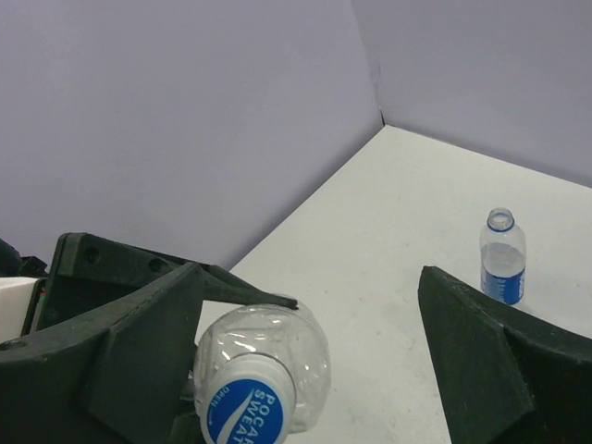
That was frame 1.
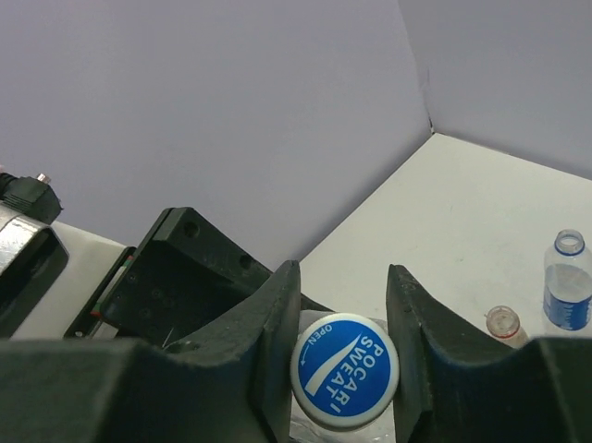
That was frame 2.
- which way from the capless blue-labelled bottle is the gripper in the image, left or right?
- Left.
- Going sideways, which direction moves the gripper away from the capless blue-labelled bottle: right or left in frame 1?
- Left.
